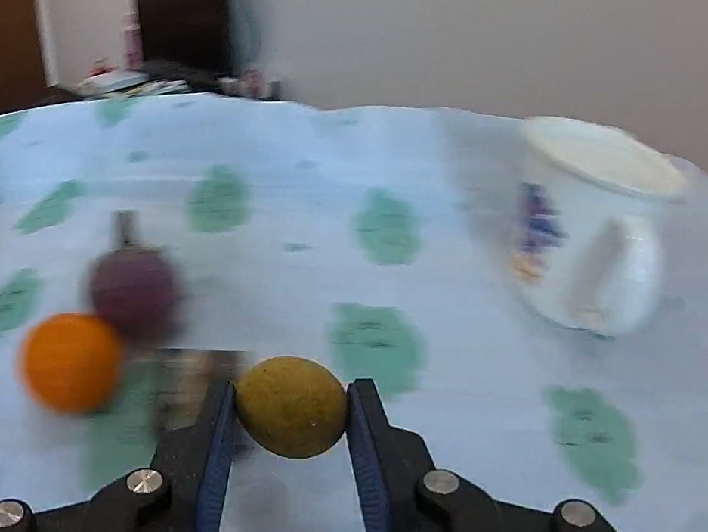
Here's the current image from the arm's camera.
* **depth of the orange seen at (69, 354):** 177 mm.
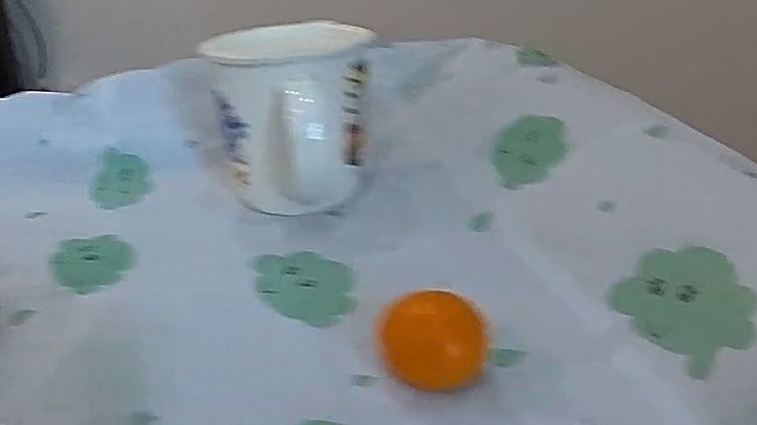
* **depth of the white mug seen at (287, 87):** 309 mm.
